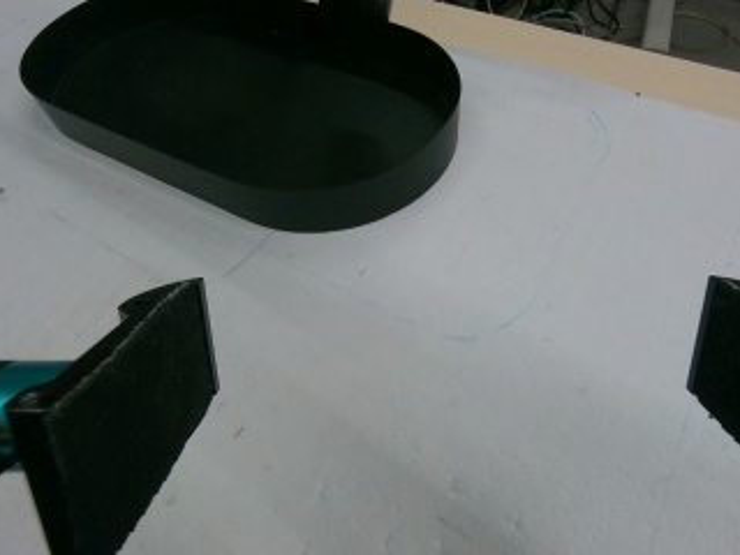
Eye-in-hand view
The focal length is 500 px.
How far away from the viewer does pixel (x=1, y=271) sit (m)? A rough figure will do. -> About 0.26m.
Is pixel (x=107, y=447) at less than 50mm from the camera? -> Nope.
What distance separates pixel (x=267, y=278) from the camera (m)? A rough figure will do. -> About 0.24m.
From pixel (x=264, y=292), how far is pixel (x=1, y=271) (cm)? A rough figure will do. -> About 14cm.
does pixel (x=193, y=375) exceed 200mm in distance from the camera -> Nope.
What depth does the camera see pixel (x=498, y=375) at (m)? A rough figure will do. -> About 0.20m.
